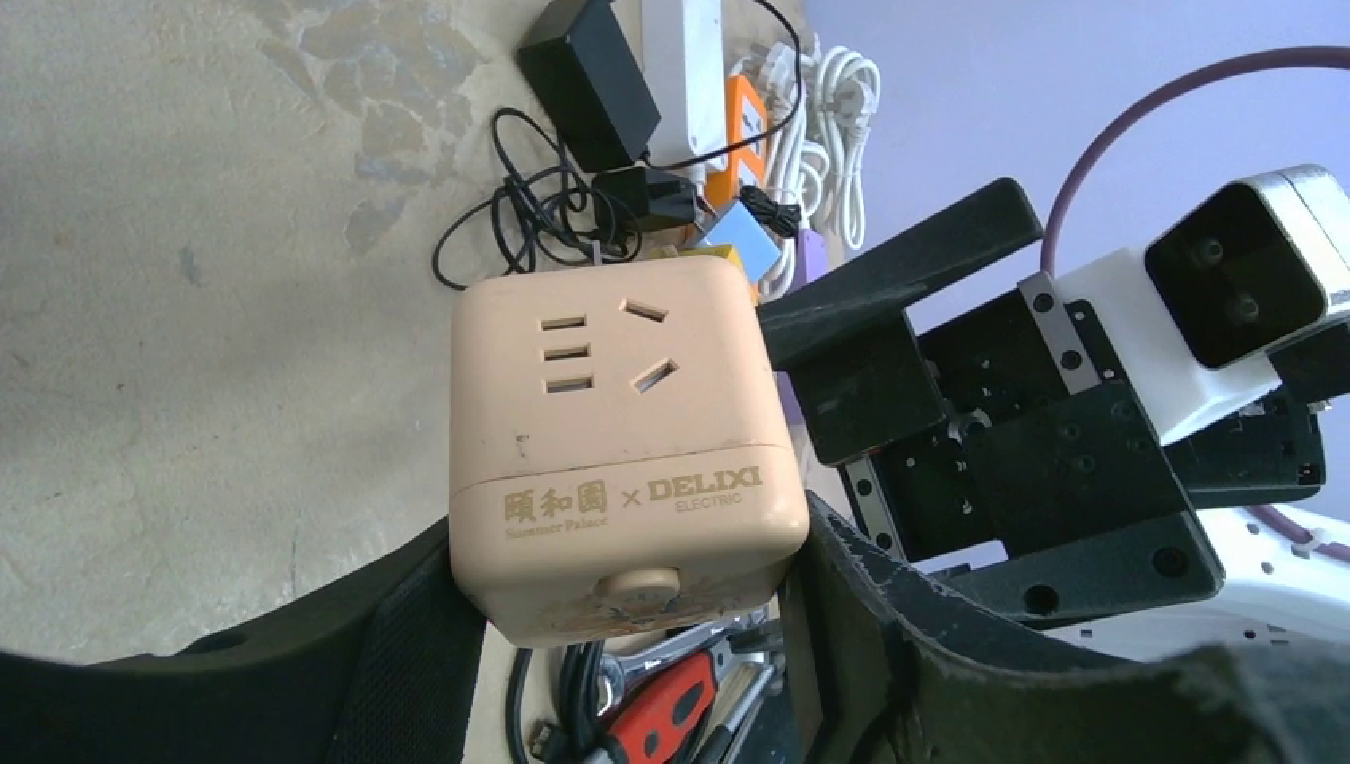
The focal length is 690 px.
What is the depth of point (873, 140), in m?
0.738
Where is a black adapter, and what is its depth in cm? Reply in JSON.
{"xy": [573, 56], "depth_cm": 30.5}
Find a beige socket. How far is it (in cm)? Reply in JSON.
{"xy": [631, 500], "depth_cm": 10.3}
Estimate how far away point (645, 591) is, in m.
0.108
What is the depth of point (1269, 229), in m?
0.171
